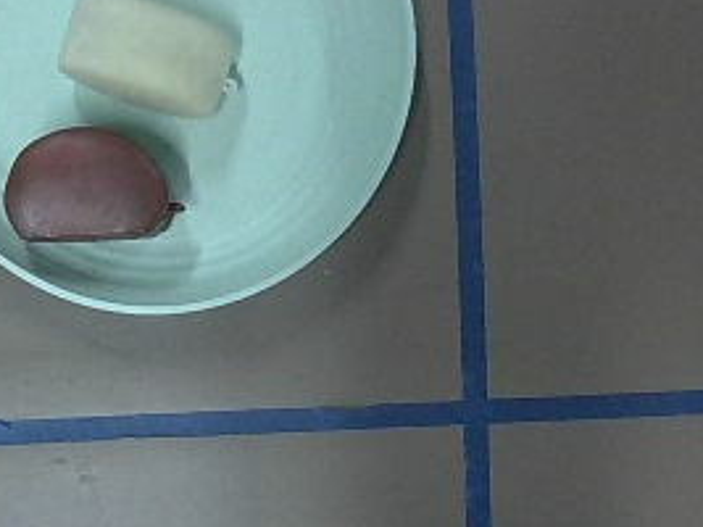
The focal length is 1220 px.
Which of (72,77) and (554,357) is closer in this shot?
(72,77)

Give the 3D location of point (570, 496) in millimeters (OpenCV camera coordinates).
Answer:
(88, 95, 500)

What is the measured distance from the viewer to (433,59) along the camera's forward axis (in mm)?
502

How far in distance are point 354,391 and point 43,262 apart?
13.5 cm

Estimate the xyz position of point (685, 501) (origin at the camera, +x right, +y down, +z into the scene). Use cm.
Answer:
(13.5, 9.7, 50.3)

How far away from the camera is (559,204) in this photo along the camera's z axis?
504 mm

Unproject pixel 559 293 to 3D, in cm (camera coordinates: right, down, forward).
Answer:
(8.3, 1.3, 50.2)

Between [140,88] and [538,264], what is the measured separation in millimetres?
173

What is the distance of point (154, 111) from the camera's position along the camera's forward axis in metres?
0.48

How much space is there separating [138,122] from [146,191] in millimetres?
48

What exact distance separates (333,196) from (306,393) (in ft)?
0.26

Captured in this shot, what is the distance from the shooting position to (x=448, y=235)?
0.50m

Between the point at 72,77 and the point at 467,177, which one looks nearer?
the point at 72,77

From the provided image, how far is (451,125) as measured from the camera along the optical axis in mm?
502

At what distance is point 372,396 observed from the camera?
49.5cm

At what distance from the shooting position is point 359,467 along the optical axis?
49.4 cm

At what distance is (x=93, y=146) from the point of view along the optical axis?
45.0 cm

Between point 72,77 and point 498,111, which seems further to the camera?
point 498,111

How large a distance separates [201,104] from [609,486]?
8.82 inches

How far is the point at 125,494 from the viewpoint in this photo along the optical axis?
486mm
